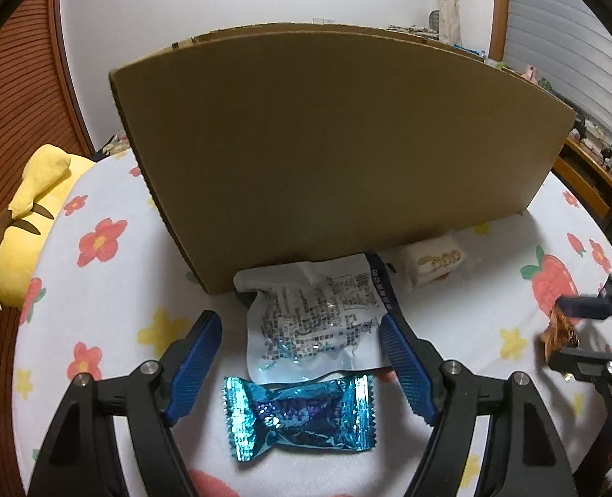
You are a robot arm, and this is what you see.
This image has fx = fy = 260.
**camera to the spot at (178, 287) distance pls**
141 millimetres

**how far past the spot at (428, 67) is the spot at (190, 340), depth-wise**
23 millimetres

**the spot at (317, 132) vs the spot at (435, 234), which is further away**
the spot at (435, 234)

**Compute the depth of the spot at (233, 387) in camera coordinates.**
91 millimetres

**Give an estimate of the distance between the spot at (190, 340) and the spot at (435, 234).**
158 millimetres

